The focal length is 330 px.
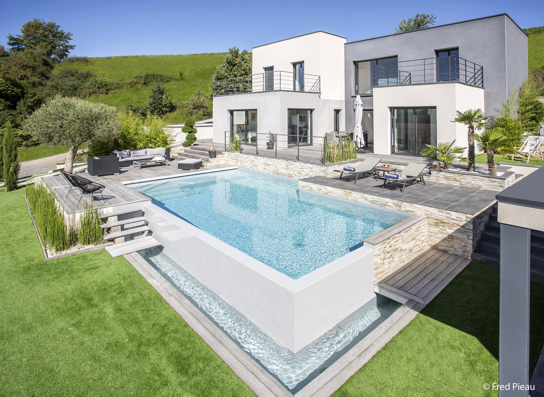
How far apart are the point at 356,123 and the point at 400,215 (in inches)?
266

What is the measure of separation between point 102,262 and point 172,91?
3380 cm

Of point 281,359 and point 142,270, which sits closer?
point 281,359

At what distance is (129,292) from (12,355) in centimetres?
173

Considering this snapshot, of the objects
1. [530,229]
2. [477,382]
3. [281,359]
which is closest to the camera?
[530,229]

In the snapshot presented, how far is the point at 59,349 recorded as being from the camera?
13.6 feet

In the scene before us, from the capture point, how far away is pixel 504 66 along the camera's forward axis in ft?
45.1

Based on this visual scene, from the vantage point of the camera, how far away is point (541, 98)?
22109 millimetres

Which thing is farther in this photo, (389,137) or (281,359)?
(389,137)

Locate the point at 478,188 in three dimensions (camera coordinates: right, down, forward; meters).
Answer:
(5.90, -0.28, 9.48)

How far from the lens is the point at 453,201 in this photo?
7930 mm

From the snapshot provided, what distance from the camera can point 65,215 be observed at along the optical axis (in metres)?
8.14

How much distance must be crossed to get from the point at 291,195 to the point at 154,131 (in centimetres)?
989

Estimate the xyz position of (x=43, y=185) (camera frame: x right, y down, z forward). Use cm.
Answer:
(-740, -43, 1076)

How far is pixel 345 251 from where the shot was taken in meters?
6.70

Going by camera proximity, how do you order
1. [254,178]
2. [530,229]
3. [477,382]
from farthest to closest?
[254,178]
[477,382]
[530,229]

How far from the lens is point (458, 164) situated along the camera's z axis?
1160 cm

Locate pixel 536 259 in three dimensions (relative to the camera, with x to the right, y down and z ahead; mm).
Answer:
(4702, 1085, 5895)

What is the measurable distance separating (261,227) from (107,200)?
4.47 metres

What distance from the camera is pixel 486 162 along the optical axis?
11742 millimetres

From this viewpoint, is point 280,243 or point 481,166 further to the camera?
point 481,166

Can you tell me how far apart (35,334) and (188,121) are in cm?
1936

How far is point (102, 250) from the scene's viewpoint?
7250 millimetres
